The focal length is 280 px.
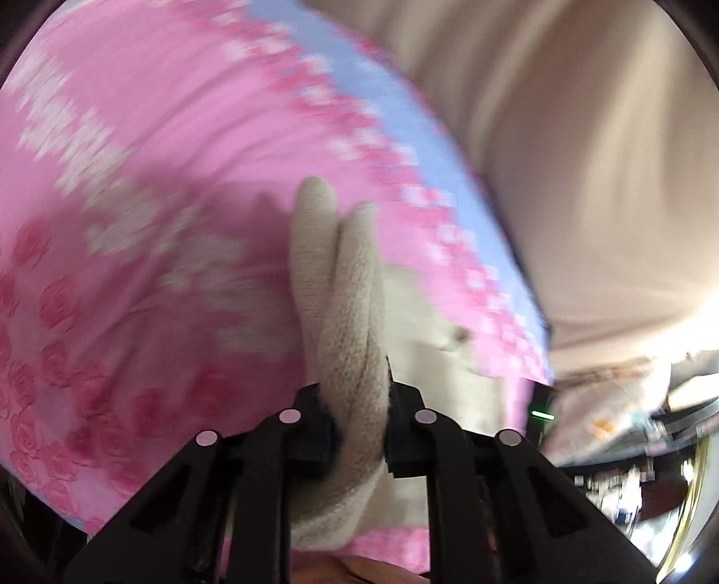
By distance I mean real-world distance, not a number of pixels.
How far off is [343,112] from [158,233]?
0.830 feet

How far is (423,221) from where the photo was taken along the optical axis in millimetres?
350

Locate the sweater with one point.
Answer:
(351, 279)

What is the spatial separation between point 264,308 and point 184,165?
12.5 centimetres

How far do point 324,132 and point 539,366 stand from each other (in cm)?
81.2

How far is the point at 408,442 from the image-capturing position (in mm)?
71

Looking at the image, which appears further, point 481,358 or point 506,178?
point 506,178

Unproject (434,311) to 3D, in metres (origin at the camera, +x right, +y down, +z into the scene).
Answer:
(0.093, 0.015, 0.333)

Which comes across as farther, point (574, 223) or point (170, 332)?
point (574, 223)

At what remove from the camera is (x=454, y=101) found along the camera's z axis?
420mm

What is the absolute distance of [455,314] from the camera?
37.2 cm

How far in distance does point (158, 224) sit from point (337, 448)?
0.170 m

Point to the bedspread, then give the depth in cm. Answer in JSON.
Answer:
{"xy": [135, 180], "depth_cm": 12.9}

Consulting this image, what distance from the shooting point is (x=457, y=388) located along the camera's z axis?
1.136ft

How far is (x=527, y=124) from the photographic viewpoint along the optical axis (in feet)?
1.207

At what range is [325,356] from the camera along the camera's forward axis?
0.094m

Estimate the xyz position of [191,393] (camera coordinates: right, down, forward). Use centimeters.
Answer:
(-10.7, 6.1, 14.6)

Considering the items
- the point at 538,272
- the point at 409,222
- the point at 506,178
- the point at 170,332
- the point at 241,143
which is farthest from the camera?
the point at 538,272

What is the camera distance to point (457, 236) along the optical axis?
418 millimetres
